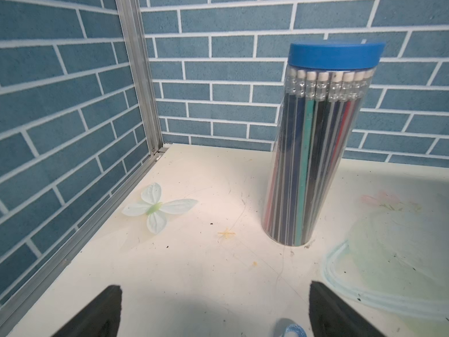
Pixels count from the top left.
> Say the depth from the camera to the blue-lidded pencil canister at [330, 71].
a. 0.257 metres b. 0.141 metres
b.
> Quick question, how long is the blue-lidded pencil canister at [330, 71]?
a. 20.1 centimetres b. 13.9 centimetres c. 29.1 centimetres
a.
